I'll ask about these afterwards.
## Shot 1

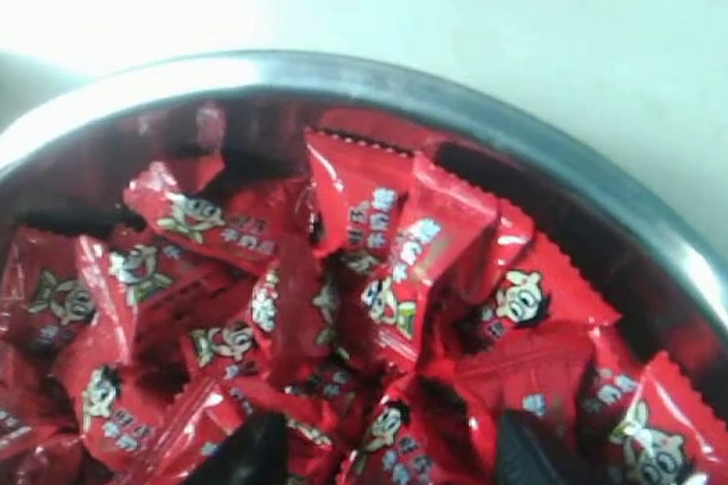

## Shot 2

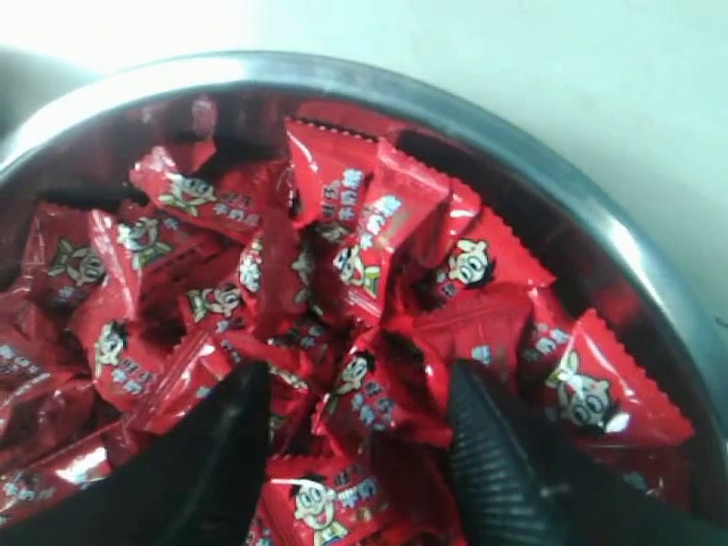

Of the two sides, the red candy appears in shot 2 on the right.
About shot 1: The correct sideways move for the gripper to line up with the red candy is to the right.
